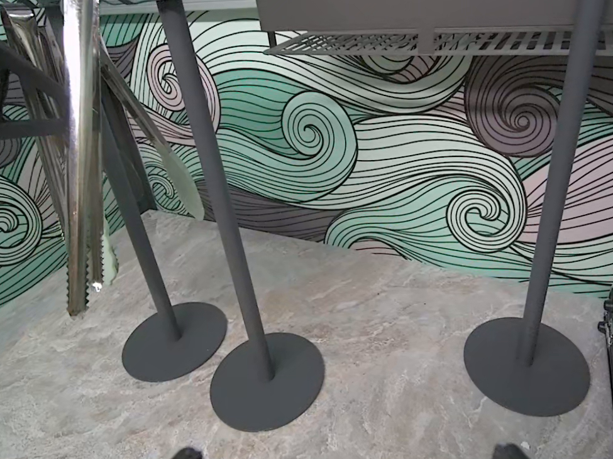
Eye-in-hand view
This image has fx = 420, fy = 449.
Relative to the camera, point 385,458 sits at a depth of 17.0 inches.
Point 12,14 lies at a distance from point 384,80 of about 17.0 inches.
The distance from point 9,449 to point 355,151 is 22.4 inches.
